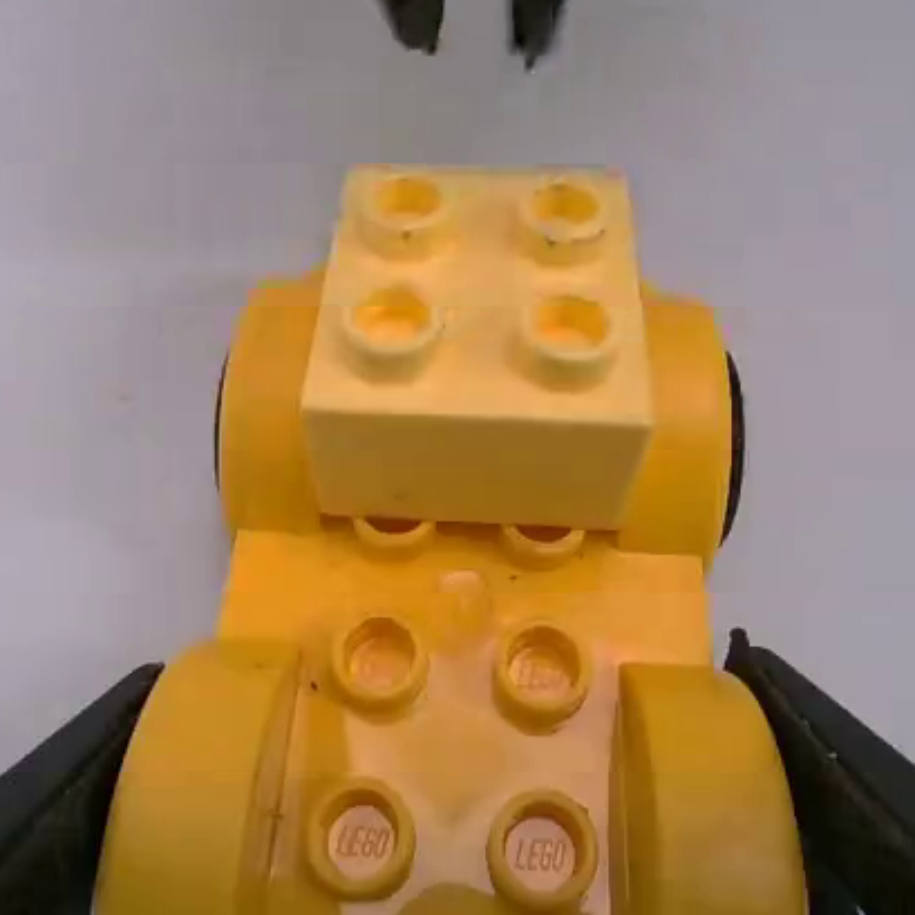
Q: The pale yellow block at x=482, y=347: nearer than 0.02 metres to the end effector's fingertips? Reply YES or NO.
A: NO
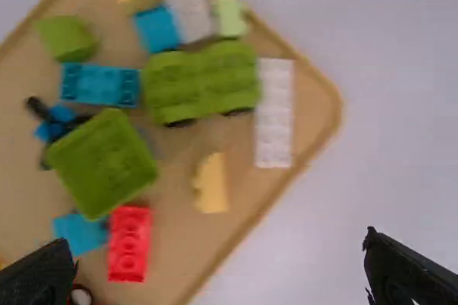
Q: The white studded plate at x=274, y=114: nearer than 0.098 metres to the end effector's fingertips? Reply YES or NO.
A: NO
